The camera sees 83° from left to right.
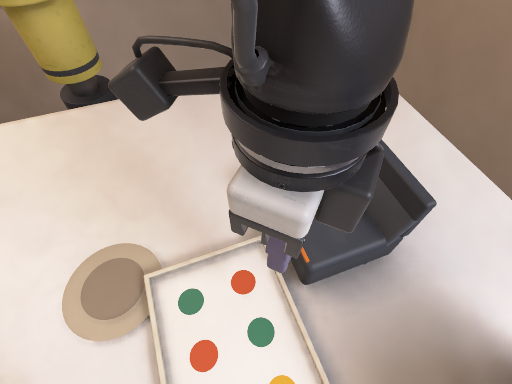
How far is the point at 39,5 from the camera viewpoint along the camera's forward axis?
0.48 m

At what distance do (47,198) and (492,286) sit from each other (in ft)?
1.89

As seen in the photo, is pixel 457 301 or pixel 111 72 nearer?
pixel 457 301

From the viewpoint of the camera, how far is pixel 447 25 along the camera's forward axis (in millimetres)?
1053

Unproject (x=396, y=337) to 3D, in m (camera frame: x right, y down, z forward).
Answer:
(0.146, 0.151, 0.301)

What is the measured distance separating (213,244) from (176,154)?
0.554ft

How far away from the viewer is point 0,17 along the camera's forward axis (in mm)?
1192

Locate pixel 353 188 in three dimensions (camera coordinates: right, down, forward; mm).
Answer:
(44, -2, 129)

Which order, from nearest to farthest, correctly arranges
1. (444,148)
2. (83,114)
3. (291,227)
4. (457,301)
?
(291,227), (457,301), (444,148), (83,114)

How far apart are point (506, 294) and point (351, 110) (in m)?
0.37

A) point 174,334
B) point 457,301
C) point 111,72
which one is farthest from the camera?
point 111,72

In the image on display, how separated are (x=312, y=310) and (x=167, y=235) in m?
0.20

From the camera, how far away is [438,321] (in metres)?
0.31

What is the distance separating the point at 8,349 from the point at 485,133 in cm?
135.1

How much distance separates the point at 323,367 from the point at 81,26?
26.83 inches

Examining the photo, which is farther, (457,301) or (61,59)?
(61,59)

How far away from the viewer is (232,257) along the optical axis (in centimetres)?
34.4

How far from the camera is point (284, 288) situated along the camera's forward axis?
12.39 inches

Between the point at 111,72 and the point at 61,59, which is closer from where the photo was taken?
the point at 61,59

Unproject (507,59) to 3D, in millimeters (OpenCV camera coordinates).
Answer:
(785, -414, 904)

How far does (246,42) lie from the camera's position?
0.08 meters

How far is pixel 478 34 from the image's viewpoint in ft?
3.16

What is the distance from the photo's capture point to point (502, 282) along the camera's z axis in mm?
335
